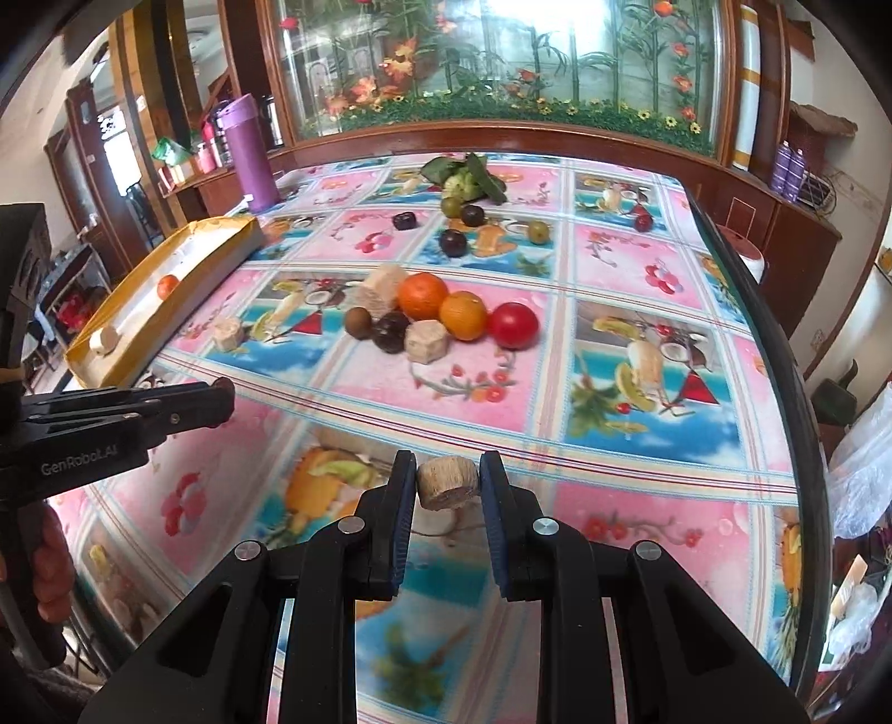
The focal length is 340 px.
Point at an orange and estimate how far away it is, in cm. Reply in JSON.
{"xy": [463, 310], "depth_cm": 21.2}
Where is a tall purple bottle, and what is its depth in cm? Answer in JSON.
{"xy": [240, 121], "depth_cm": 36.9}
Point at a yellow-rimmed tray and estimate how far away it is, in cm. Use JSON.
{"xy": [199, 247], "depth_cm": 41.6}
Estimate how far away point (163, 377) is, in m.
0.240
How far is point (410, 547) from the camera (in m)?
0.144
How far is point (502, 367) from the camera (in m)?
0.212
